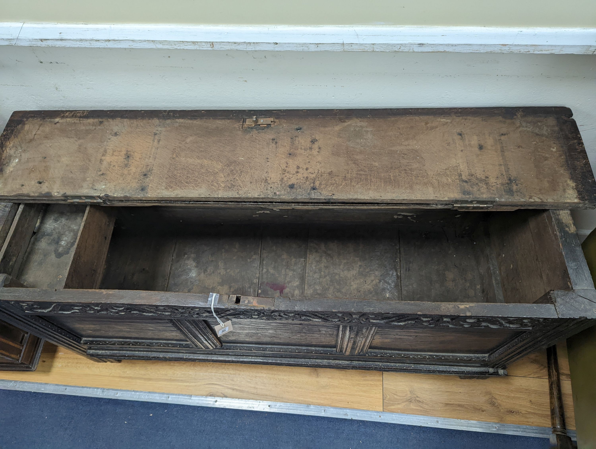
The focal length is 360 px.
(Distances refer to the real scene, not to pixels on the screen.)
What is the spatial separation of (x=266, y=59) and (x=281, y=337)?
0.96 m

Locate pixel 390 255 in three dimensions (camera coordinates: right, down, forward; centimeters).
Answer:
(41, 14, 161)

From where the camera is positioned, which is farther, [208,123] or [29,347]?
[29,347]

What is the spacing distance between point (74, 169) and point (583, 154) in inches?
67.1

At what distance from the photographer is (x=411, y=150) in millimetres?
1219

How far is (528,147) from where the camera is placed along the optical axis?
1.18 m

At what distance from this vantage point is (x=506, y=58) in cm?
111

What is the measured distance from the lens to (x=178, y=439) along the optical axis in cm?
158

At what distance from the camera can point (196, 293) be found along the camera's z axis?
1360 mm

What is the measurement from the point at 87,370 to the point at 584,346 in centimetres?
215

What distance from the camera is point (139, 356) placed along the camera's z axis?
1.55 m

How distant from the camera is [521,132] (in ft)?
3.97

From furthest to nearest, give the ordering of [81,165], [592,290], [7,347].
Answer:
[7,347] > [81,165] > [592,290]

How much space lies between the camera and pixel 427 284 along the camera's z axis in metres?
1.55

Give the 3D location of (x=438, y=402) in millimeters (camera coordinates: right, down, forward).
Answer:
(607, 770, 1559)

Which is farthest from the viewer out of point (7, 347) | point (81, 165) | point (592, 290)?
point (7, 347)

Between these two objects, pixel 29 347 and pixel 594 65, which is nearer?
pixel 594 65

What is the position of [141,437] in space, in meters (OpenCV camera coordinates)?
(-0.69, 0.94, 1.58)

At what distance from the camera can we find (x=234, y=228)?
1680 mm

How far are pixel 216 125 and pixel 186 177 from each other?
0.23 m

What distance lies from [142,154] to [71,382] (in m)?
1.20

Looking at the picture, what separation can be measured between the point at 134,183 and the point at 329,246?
2.78 feet

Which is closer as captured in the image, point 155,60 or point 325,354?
point 155,60
